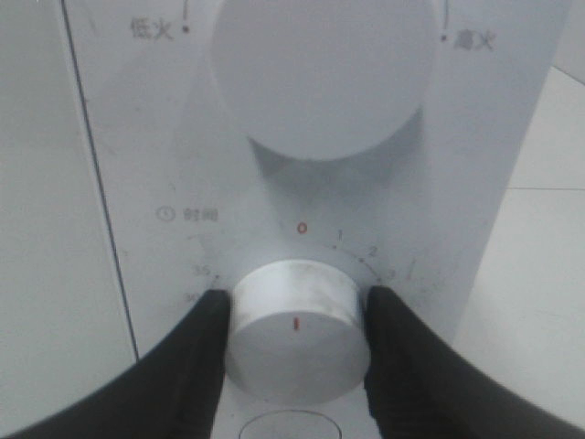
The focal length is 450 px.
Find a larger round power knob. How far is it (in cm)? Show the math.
Pixel: (320, 74)
Edges: (218, 80), (428, 80)
Size in the image = 428 - 218 = 210 px
Physical size ≈ 3.4 cm
Distance = focal length · physical size / size in the image = 450 · 3.4 / 210 = 7.3 cm
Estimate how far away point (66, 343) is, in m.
0.131
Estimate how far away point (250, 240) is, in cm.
11.2
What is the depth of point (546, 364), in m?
0.250
